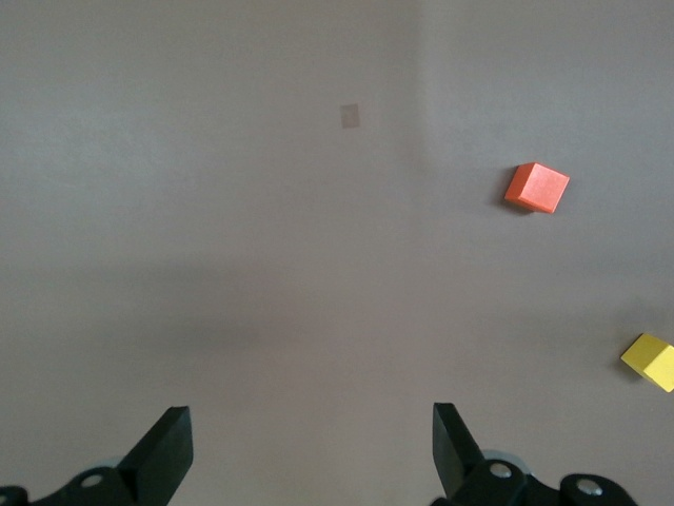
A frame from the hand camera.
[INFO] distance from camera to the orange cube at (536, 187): 49.8 centimetres
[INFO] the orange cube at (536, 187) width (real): 6.6 centimetres
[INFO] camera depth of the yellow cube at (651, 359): 53.7 centimetres
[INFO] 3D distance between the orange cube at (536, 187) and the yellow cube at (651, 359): 28.4 centimetres
